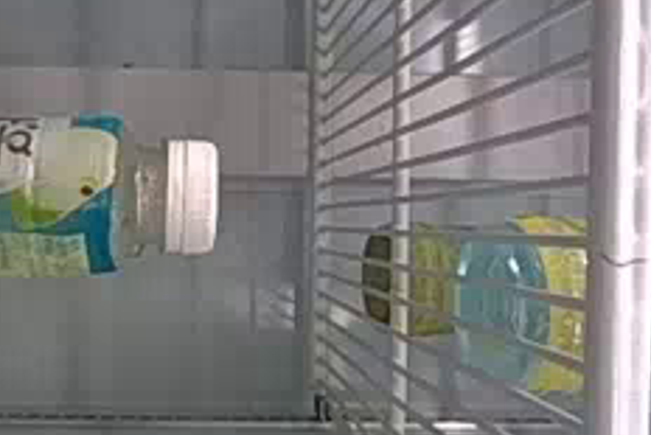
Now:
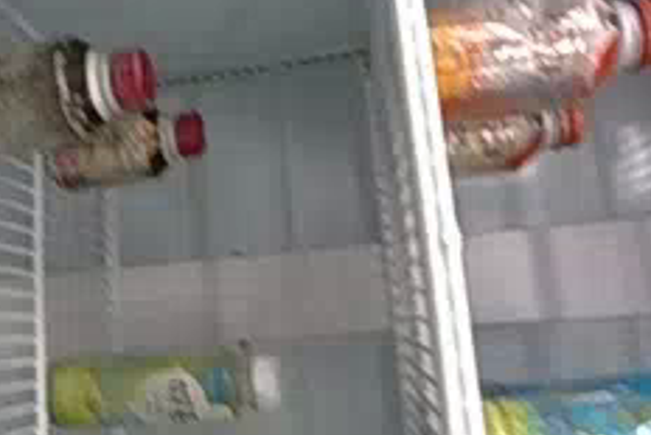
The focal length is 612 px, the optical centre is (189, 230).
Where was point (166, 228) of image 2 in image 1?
[37, 21]
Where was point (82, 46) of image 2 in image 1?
out of view
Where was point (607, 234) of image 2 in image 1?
[548, 92]
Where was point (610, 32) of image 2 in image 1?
out of view
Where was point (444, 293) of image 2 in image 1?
out of view
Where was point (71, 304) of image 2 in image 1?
out of view
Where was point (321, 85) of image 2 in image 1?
out of view
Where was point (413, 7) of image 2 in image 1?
out of view
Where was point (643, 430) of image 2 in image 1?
out of view
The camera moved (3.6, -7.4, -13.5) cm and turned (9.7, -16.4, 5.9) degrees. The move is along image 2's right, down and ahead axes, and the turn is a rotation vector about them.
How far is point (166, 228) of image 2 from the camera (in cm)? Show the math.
Match in image 1: (37, 21)
Lens distortion: small
With the camera's turn undone = (37, 21) rotated by (-9.7, 16.4, -5.9) degrees = (204, 143)
Shift in y = 143 - 228 = -85 px
Pixels from centre = 143 - 230 = -87 px
Depth = (focal length × move down - pixels from centre × move ahead) / shift = (612 × (-7.4) - (-87) × (-13.5)) / (-85) = (-4528.8 - 1174.5) / (-85) = -5703.3 / (-85) = 67.1 cm
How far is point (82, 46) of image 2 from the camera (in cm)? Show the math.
Match in image 1: out of view, so can't triangulate
Estimated depth ≈ 36.8 cm
